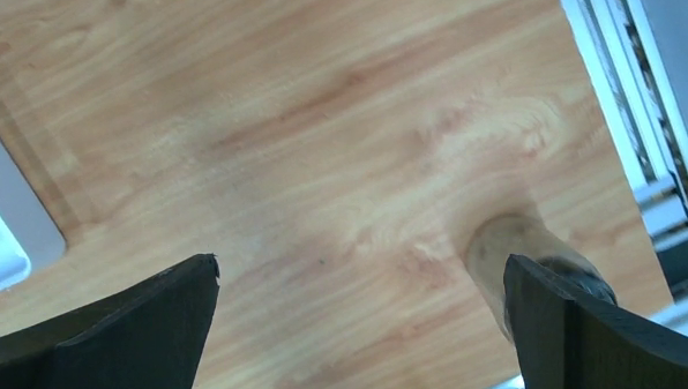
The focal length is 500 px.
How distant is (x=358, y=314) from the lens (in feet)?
1.219

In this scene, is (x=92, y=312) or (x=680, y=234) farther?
(x=680, y=234)

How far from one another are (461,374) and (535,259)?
14.8 cm

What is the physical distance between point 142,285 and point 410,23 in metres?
0.264

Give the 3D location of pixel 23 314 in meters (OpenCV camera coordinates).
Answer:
(-0.238, 0.089, 0.383)

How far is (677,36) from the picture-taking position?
1.121ft

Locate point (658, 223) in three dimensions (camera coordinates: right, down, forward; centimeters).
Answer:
(24.3, 2.2, 36.4)

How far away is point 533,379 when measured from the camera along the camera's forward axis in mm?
117

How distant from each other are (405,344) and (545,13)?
256 millimetres

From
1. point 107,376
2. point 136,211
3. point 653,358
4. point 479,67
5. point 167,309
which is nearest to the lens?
point 653,358

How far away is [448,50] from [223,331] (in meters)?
0.261

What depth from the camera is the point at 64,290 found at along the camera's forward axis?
0.377 metres

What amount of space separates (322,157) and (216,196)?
80mm

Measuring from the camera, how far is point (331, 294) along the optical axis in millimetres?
369

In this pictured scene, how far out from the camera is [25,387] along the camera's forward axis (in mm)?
72

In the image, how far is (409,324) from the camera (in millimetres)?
372

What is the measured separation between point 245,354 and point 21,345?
31.7cm

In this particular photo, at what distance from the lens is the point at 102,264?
0.372m

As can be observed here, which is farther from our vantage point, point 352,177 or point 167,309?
point 352,177

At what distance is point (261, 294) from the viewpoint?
37.1 centimetres

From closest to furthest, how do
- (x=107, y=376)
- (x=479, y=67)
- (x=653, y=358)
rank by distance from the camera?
(x=653, y=358) < (x=107, y=376) < (x=479, y=67)

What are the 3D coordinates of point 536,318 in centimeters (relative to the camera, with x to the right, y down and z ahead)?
(4.6, 3.0, 11.6)
